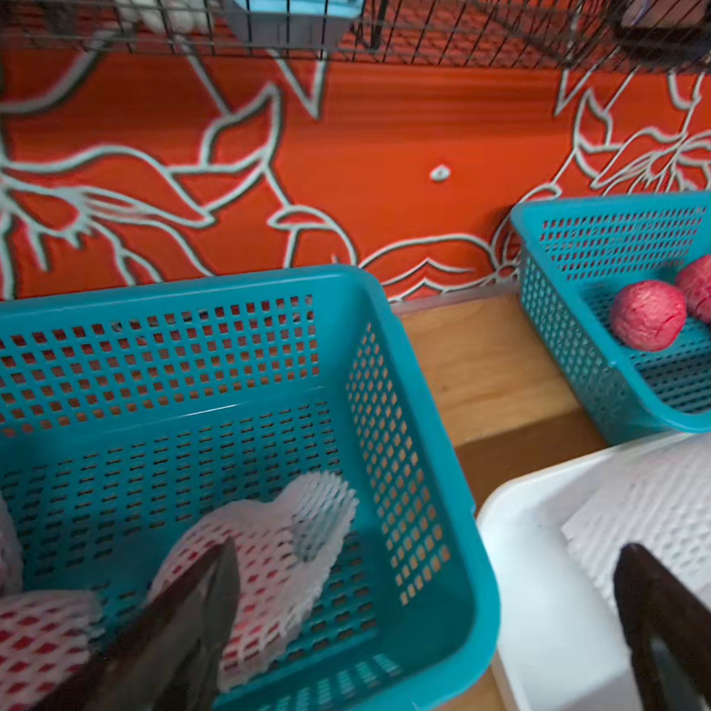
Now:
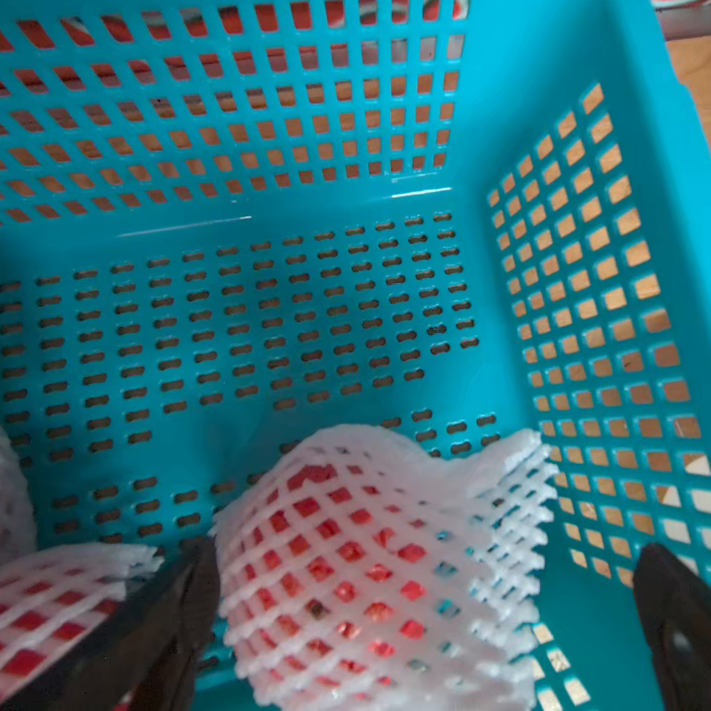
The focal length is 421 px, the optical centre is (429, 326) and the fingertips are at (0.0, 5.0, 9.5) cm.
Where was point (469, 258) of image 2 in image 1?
[337, 423]
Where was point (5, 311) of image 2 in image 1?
[33, 482]
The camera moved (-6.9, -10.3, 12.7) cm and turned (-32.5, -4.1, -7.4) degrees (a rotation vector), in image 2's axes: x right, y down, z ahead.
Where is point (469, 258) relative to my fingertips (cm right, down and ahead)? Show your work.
Match in image 1: (337, 423)
Lens distortion: small
Corrected for the turn = (337, 423) rotated by (32.5, 4.1, 7.4) degrees = (370, 166)
Shift in x = 370 − 469 = -99 px
Pixels from centre = 370 − 429 = -59 px
Depth = (focal length × move right − pixels from centre × move ahead) / shift = (421 × (-6.9) − (-59) × 12.7) / (-99) = (-2904.9 − (-749.3)) / (-99) = -2155.6 / (-99) = 21.8 cm
Right of the camera ≈ 2.1 cm
Down from the camera ≈ -3.3 cm
From the fingertips = (right, down, depth) − fingertips = (2.1, -3.3, 21.8) − (0.0, 5.0, 9.5) = (2.1, -8.3, 12.3) cm
Would closing now pinch that exact spot? no
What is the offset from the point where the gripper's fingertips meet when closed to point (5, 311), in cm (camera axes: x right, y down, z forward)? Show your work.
Match in image 1: (33, 482)
Lens distortion: small, but non-square pixels can throw off triangulation
Depth ≈ 18.2 cm
Right of the camera = (x − centre x) × depth / focal length = (5 − 429) × 18.2 / 421 = -18.3 cm
Down from the camera = (y − centre y) × depth / focal length = (311 − 326) × 18.2 / 421 = -0.6 cm
From the fingertips = (right, down, depth) − fingertips = (-18.3, -0.6, 18.2) − (0.0, 5.0, 9.5) = (-18.3, -5.6, 8.7) cm
Would closing now pinch that exact spot? no
